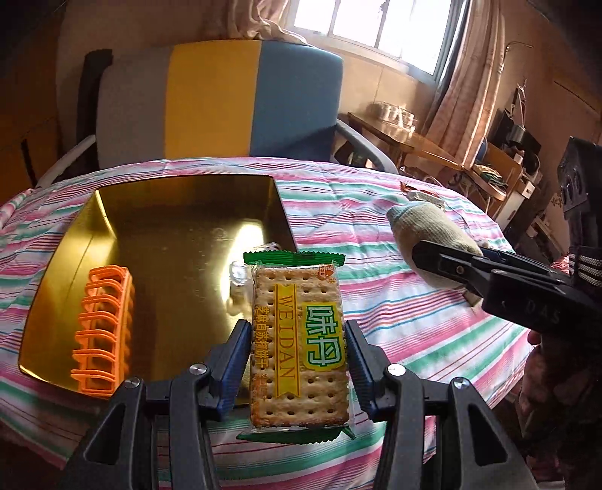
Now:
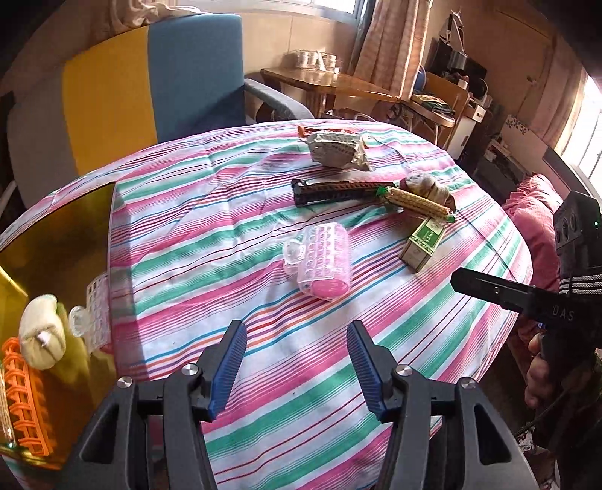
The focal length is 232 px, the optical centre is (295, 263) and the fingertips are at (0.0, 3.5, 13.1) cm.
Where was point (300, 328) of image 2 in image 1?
[406, 322]
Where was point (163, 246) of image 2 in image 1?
[306, 242]
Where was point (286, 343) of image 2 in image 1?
[398, 329]
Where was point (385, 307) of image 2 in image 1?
[453, 322]
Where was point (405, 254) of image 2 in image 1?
[466, 293]
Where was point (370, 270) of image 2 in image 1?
[446, 297]
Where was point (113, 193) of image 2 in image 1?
[270, 185]
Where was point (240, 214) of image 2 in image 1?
[362, 237]
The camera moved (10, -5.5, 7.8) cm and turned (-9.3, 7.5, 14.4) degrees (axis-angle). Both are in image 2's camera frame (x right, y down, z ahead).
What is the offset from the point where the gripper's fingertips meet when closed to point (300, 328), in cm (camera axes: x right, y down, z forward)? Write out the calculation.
Same point in image 1: (406, 322)
Lens distortion: too large to triangulate
Depth ≈ 18.2 cm
Right of the camera ≈ 0.3 cm
Down from the camera ≈ 5.3 cm
From the fingertips = (right, down, depth) - fingertips = (0.3, 5.3, 18.2) - (0.0, 3.5, 13.1) = (0.3, 1.8, 5.1) cm
Would the fingertips close on that exact spot? no
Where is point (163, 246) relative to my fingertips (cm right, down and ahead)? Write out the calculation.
Same point in image 1: (306, 242)
Lens distortion: too large to triangulate
Depth ≈ 21.4 cm
Right of the camera ≈ -13.8 cm
Down from the camera ≈ -1.8 cm
From the fingertips = (right, down, depth) - fingertips = (-13.8, -1.8, 21.4) - (0.0, 3.5, 13.1) = (-13.8, -5.3, 8.3) cm
Would the fingertips close on that exact spot? no
